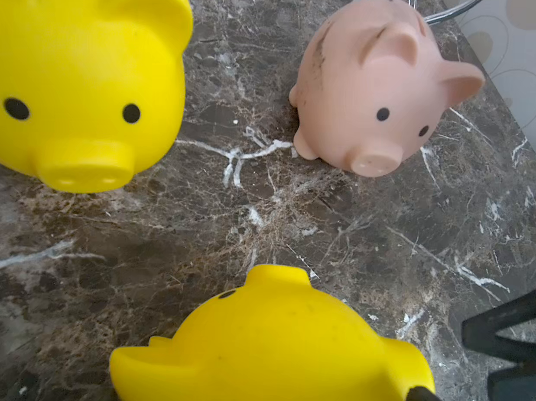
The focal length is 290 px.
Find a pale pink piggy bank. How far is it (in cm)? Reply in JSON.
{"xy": [371, 96], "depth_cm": 18.0}
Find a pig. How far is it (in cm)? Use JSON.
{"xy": [53, 65], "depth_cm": 9.7}
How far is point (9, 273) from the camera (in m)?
0.145
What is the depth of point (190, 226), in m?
0.191
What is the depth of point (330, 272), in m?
0.226
